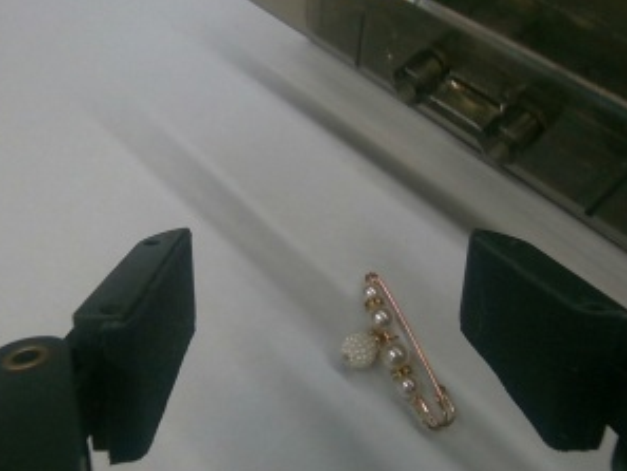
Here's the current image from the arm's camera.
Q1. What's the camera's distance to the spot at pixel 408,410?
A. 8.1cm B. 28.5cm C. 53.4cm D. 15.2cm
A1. D. 15.2cm

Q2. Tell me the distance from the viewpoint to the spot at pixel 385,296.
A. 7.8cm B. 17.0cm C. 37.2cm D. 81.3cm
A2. B. 17.0cm

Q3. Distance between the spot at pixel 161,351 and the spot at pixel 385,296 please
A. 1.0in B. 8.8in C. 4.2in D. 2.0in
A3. C. 4.2in

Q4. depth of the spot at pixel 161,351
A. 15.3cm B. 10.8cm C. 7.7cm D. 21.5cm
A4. C. 7.7cm

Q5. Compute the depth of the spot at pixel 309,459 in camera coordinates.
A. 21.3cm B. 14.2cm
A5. B. 14.2cm

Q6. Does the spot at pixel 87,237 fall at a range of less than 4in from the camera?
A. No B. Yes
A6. A. No

